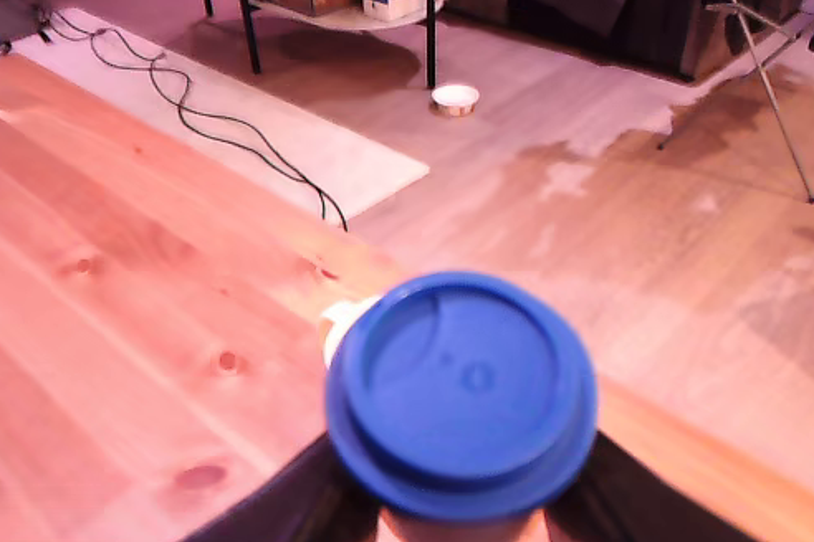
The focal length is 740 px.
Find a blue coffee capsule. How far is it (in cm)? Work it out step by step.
Pixel: (460, 394)
Edges: (326, 397), (596, 397)
Size in the image = 596 - 326 = 270 px
Physical size: about 3.5 cm
Depth = focal length * physical size / size in the image = 740 * 3.5 / 270 = 9.6 cm
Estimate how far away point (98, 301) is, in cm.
50.8
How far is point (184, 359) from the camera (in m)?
0.462
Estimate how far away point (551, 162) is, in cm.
201.5
